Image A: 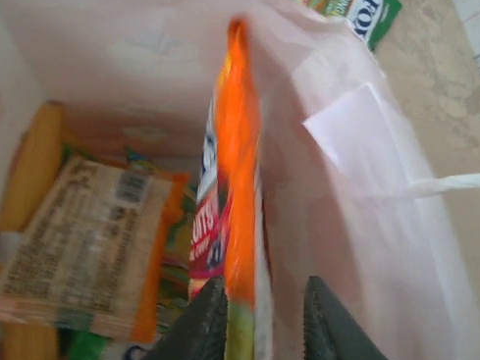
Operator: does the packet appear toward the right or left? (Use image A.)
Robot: Left.
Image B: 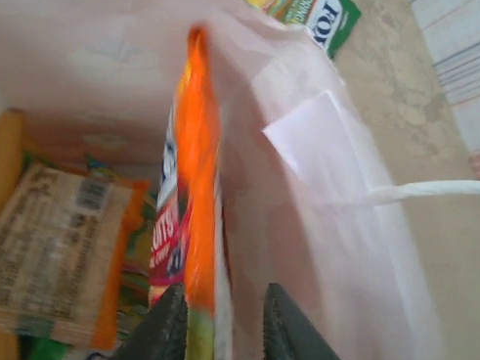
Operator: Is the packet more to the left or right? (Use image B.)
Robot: Left.
